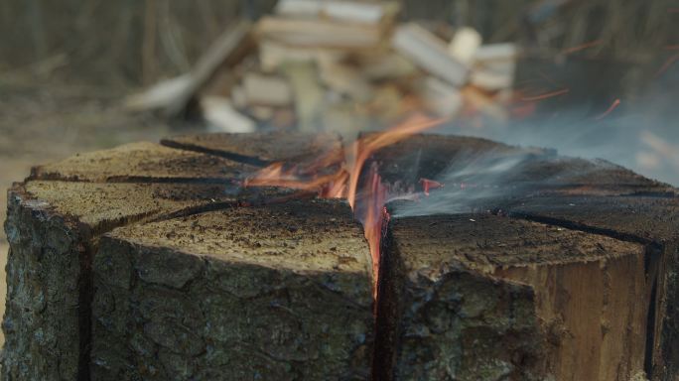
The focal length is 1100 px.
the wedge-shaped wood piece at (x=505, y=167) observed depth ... 611 mm
